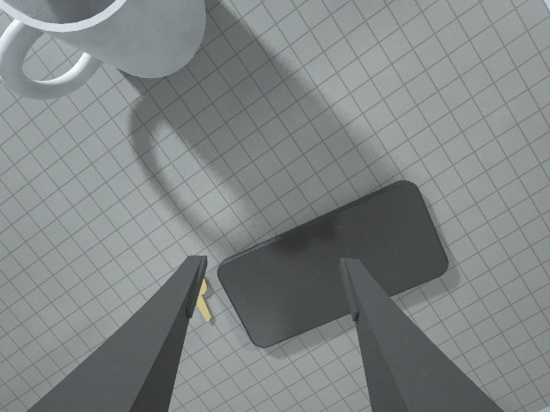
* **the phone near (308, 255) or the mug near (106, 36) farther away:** the phone
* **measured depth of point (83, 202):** 229 mm
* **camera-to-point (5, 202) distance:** 232 mm
